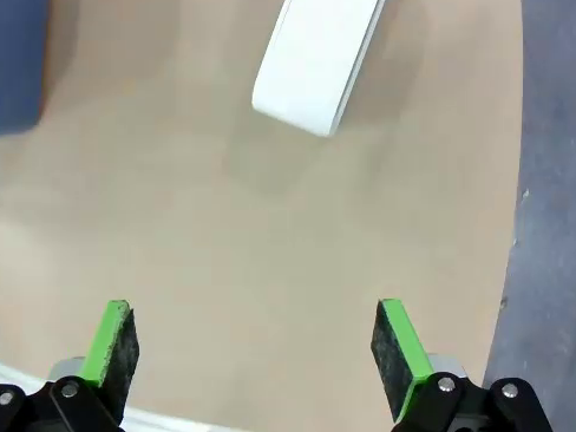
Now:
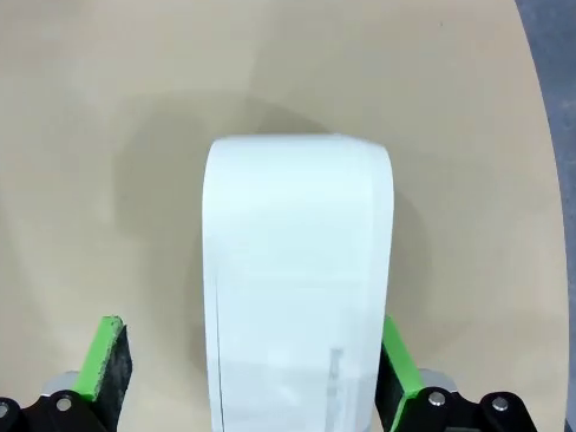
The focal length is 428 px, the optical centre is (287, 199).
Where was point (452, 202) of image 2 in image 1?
[444, 13]
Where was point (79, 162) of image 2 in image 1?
out of view
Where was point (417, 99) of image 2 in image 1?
out of view
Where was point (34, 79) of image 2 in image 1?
out of view
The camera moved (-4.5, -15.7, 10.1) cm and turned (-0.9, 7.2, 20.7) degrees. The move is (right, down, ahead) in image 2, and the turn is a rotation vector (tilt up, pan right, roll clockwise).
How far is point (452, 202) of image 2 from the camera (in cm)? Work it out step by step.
In image 1: (444, 13)
Lens distortion: too large to triangulate
Depth ≈ 16.7 cm
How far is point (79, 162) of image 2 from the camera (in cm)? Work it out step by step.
In image 1: out of view, so can't triangulate
Depth ≈ 16.3 cm
